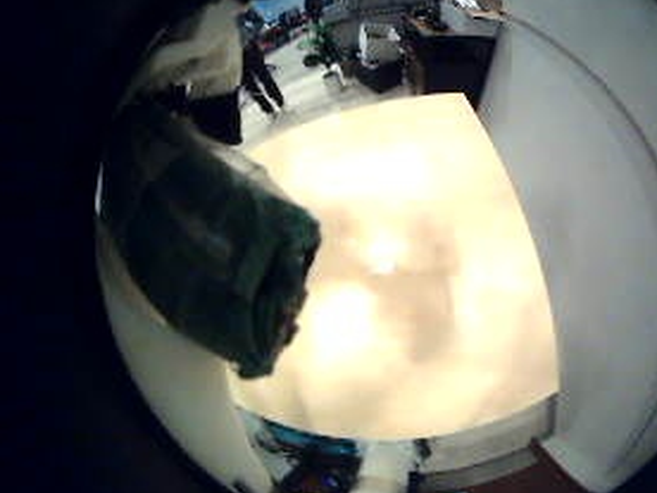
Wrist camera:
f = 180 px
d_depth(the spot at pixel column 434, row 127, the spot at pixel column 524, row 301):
12.4 cm
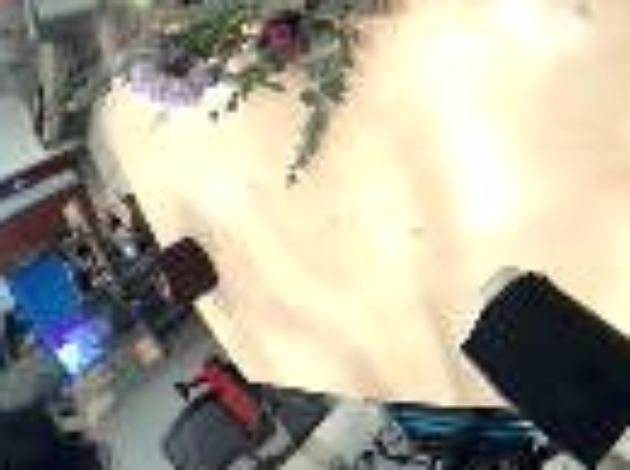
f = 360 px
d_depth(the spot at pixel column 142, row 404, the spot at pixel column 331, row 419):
196.7 cm
